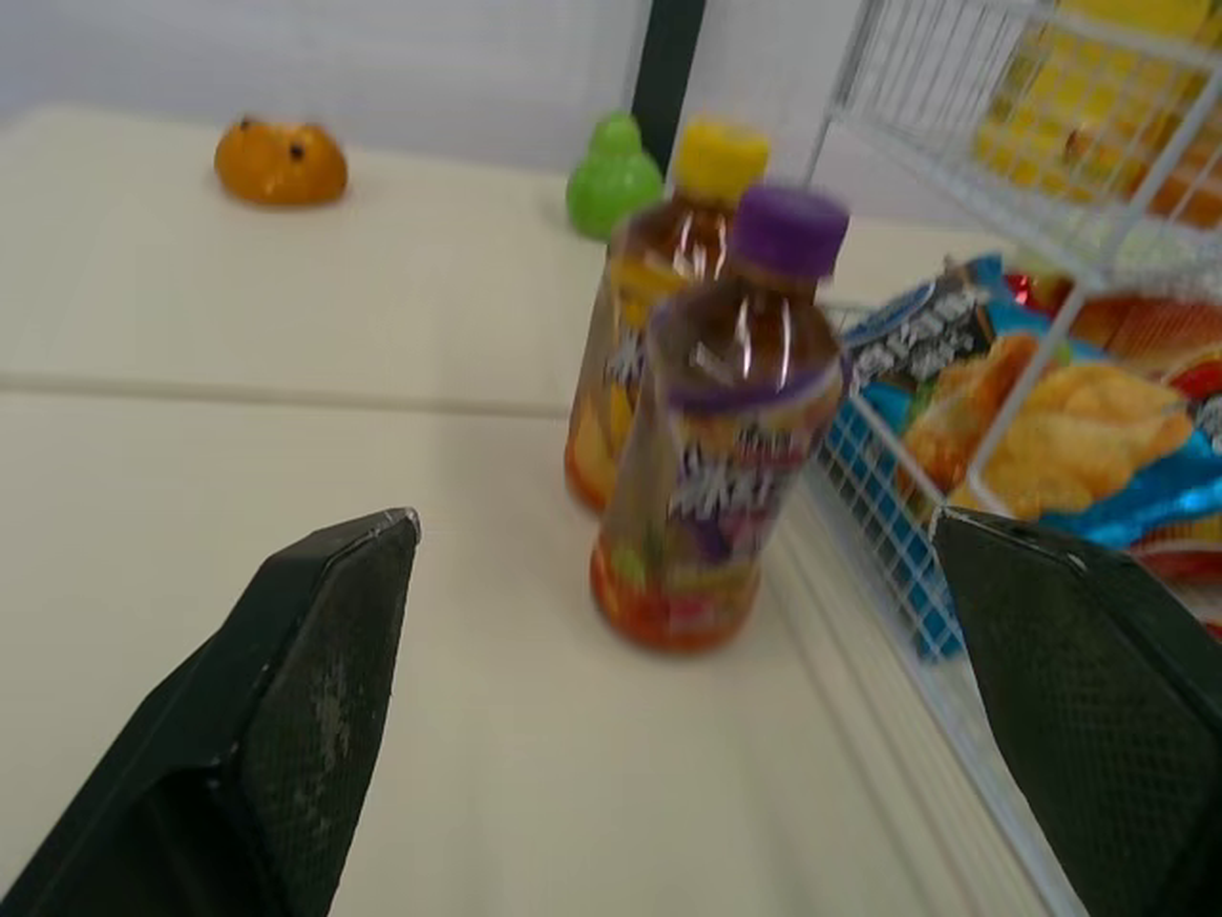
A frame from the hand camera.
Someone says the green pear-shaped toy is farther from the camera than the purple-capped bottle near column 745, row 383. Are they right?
Yes.
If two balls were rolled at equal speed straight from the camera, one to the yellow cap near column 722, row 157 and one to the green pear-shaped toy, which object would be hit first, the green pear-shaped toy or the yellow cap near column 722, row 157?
The yellow cap.
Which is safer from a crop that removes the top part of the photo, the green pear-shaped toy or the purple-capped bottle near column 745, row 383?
The purple-capped bottle.
